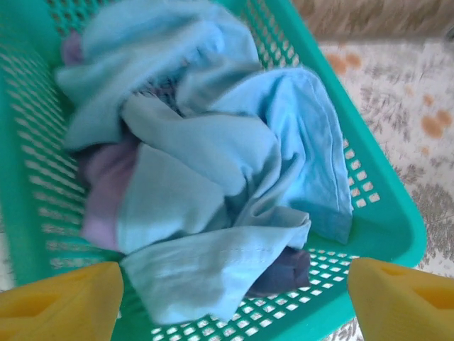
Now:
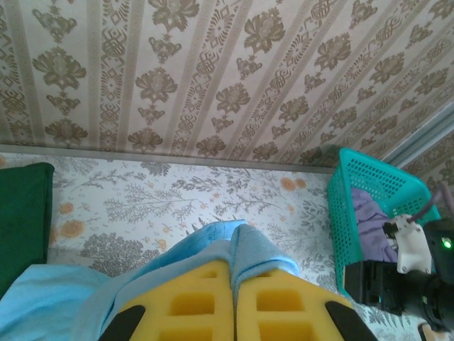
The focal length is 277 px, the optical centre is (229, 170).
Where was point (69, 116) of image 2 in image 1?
out of view
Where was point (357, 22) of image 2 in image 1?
out of view
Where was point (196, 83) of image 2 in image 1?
out of view
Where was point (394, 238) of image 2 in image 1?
moved
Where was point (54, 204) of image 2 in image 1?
out of view
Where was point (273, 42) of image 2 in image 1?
out of view
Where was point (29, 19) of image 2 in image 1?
out of view
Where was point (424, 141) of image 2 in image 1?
out of view
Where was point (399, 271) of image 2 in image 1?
moved
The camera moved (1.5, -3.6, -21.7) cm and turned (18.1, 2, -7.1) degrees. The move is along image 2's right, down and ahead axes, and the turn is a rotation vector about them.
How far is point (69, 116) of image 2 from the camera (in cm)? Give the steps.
Same point in image 1: out of view, so can't triangulate
Depth by eye ≈ 47.7 cm
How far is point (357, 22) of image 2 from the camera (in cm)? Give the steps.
Same point in image 1: out of view, so can't triangulate
Depth by eye ≈ 44.1 cm
